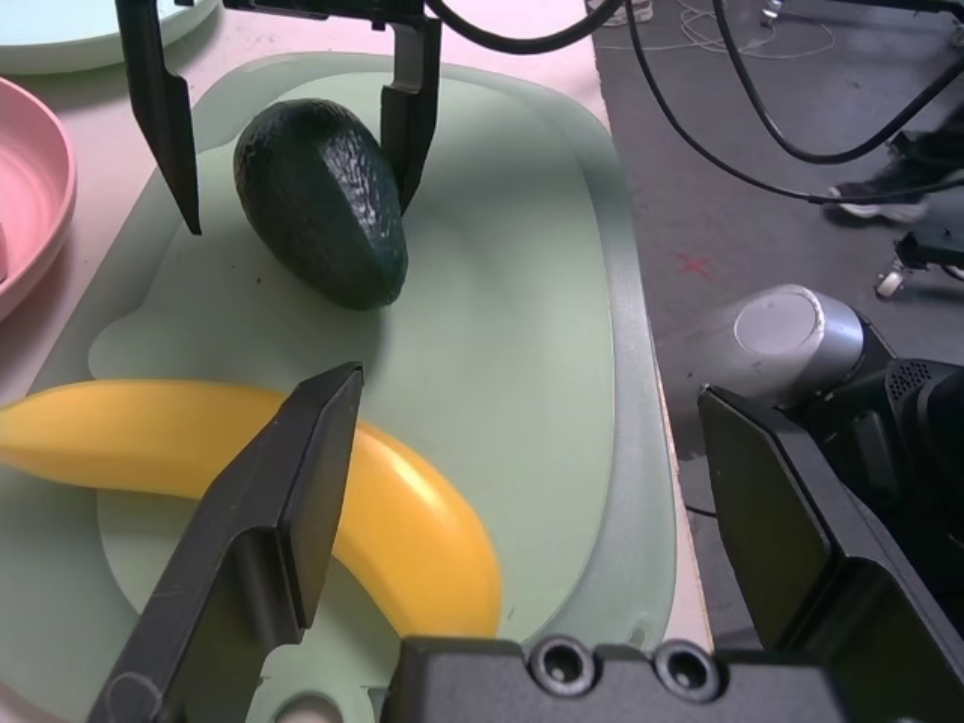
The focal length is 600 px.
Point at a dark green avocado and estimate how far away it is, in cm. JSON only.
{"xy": [312, 172], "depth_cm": 20.2}
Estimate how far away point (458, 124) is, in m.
0.32
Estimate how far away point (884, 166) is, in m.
1.79
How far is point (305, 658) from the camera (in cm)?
16.6
